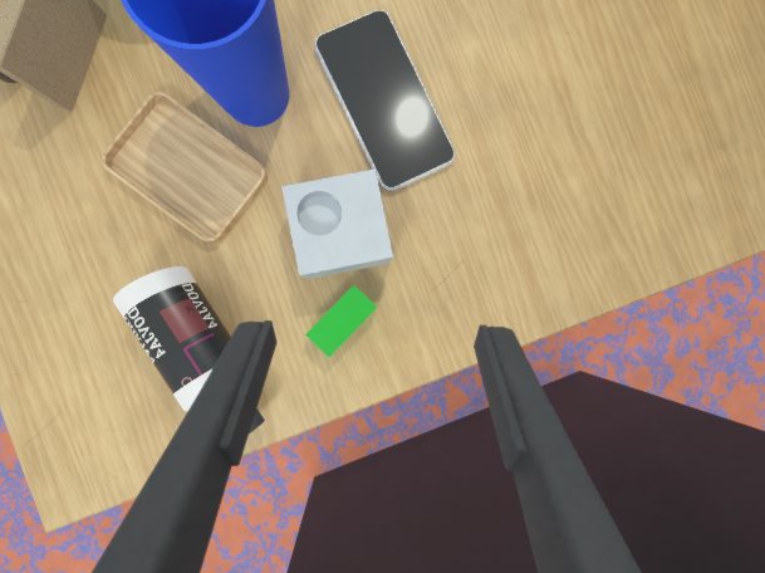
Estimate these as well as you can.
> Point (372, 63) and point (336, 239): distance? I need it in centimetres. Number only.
17
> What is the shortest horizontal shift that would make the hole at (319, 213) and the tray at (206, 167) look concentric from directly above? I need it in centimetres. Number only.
13
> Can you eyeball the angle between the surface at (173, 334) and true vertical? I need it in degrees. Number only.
77
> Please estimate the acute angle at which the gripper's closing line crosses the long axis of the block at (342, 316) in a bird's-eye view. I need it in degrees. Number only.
47
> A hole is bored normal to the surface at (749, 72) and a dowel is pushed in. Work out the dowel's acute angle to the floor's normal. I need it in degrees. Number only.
0
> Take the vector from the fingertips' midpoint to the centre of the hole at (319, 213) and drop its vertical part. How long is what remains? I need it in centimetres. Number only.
8
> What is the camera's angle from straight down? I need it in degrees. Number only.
4
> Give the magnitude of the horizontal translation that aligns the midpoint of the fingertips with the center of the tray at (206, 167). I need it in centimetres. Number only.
20
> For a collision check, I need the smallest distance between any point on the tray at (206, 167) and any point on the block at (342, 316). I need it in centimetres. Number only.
11
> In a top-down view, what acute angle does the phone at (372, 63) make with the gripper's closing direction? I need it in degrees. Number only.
63
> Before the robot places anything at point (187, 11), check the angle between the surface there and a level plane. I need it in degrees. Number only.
84
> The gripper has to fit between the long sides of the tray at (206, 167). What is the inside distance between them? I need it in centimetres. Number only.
8
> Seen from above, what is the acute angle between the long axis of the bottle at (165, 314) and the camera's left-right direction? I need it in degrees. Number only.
57
